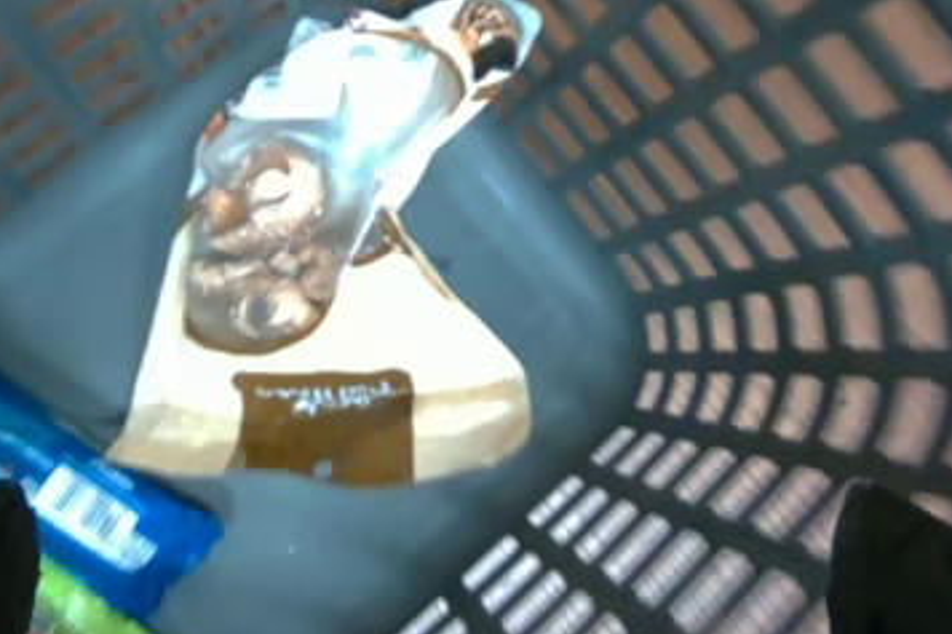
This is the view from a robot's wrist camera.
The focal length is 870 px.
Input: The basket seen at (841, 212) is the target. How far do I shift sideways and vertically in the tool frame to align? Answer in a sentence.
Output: It's 0.124 metres right and 0.037 metres down in the gripper's frame.
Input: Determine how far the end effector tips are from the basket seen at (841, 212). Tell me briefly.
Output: roughly 0.206 metres
